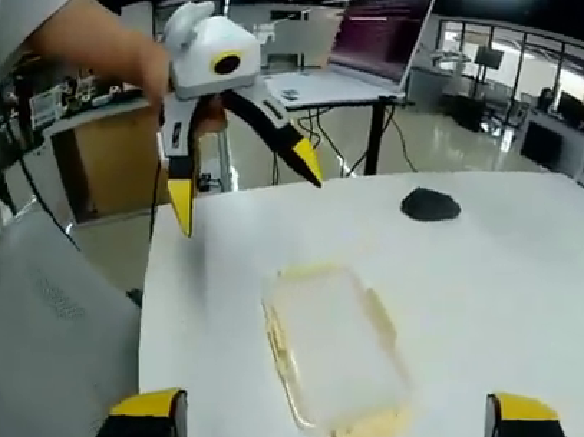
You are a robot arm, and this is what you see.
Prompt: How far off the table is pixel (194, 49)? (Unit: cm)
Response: It's 24.4 centimetres up.

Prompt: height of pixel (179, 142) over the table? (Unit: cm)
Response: It's 16.1 centimetres up.

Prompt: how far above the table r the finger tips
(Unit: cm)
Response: I'd estimate 12.3 centimetres.

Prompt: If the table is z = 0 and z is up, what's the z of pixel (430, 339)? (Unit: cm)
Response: Its height is 0.0 centimetres.

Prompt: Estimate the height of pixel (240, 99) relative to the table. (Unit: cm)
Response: Its height is 18.7 centimetres.

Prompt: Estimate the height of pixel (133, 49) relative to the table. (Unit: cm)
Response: It's 25.7 centimetres up.

